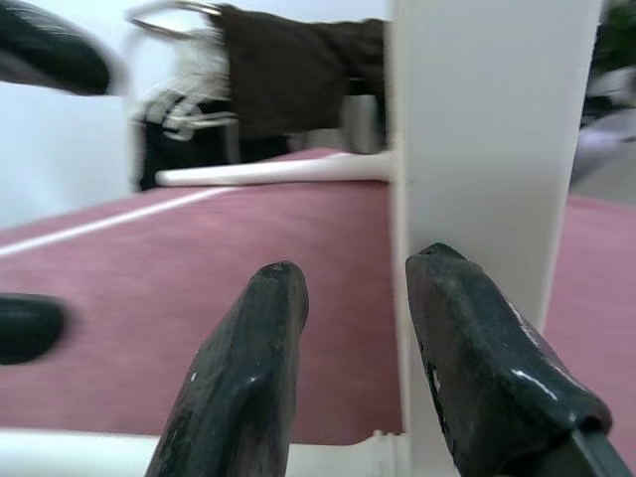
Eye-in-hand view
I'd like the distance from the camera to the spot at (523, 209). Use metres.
0.094 m.
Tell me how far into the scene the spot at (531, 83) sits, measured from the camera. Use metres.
0.086 m.
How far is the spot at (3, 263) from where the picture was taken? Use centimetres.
47.0 cm.
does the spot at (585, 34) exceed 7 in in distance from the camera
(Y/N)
N.
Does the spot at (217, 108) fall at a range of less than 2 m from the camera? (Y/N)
Y.
